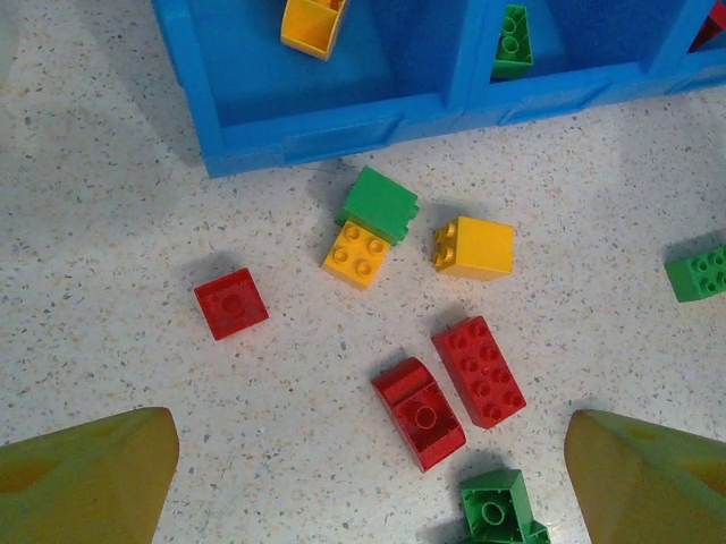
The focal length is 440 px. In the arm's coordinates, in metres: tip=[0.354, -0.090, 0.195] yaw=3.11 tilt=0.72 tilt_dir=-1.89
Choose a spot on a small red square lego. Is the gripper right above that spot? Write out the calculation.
Small red square lego: at (230, 300)
Spot straight below the gripper: (297, 389)
Offset right in the picture ≈ -0.042 m
Offset up in the picture ≈ 0.050 m
Picture right, in the arm's axes = (cos(yaw), sin(yaw)) = (cos(3.11), sin(3.11)) = (-1.000, 0.032)
Picture up, in the arm's axes = (-sin(yaw), cos(yaw)) = (-0.032, -1.000)
Move = offset right * picture right + offset up * picture up = -0.042 * (-1.000, 0.032) + 0.050 * (-0.032, -1.000) = (0.040, -0.051) m
Goal = tip + move = (0.354, -0.090) + (0.040, -0.051) = (0.394, -0.141) m
Distance to move = sqrt(0.040^2 + (-0.051)^2) = 0.065 m
Lined up (within 0.02 m)? 0.065 >= 0.02, so no
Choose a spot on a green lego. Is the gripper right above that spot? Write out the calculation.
Green lego: at (381, 206)
Spot straight below the gripper: (297, 389)
Offset right in the picture ≈ 0.043 m
Offset up in the picture ≈ 0.108 m
Picture right, in the arm's axes = (cos(yaw), sin(yaw)) = (cos(3.11), sin(3.11)) = (-1.000, 0.032)
Picture up, in the arm's axes = (-sin(yaw), cos(yaw)) = (-0.032, -1.000)
Move = offset right * picture right + offset up * picture up = 0.043 * (-1.000, 0.032) + 0.108 * (-0.032, -1.000) = (-0.046, -0.107) m
Goal = tip + move = (0.354, -0.090) + (-0.046, -0.107) = (0.308, -0.197) m
Distance to move = sqrt((-0.046)^2 + (-0.107)^2) = 0.116 m
Lined up (within 0.02 m)? 0.116 >= 0.02, so no
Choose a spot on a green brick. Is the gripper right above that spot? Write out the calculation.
Green brick: at (515, 57)
Spot straight below the gripper: (297, 389)
Offset right in the picture ≈ 0.147 m
Offset up in the picture ≈ 0.237 m
Picture right, in the arm's axes = (cos(yaw), sin(yaw)) = (cos(3.11), sin(3.11)) = (-1.000, 0.032)
Picture up, in the arm's axes = (-sin(yaw), cos(yaw)) = (-0.032, -1.000)
Move = offset right * picture right + offset up * picture up = 0.147 * (-1.000, 0.032) + 0.237 * (-0.032, -1.000) = (-0.155, -0.232) m
Goal = tip + move = (0.354, -0.090) + (-0.155, -0.232) = (0.199, -0.322) m
Distance to move = sqrt((-0.155)^2 + (-0.232)^2) = 0.279 m
Lined up (within 0.02 m)? 0.279 >= 0.02, so no
